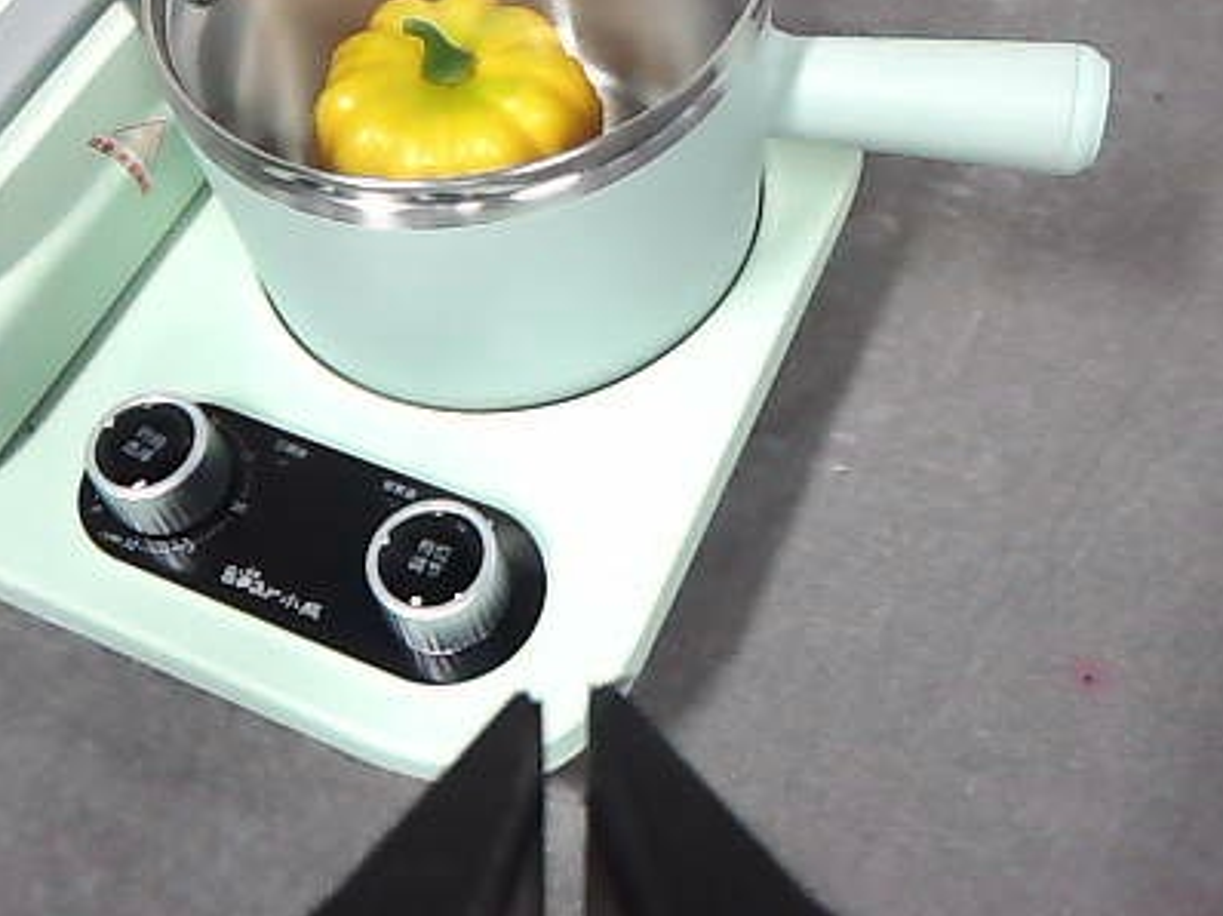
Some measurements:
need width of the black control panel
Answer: 4.9 cm
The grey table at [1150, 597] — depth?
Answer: 38.7 cm
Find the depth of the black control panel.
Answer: 35.8 cm
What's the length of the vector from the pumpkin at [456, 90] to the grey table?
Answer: 23.8 cm
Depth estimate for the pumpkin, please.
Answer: 37.5 cm
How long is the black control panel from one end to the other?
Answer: 12.4 cm
